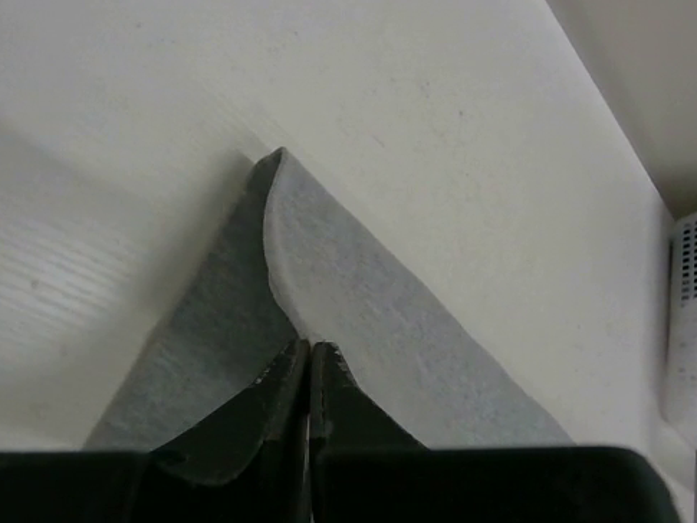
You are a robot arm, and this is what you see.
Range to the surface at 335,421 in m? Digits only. 0.088
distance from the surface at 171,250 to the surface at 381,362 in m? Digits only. 0.137
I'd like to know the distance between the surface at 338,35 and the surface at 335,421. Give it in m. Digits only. 0.274
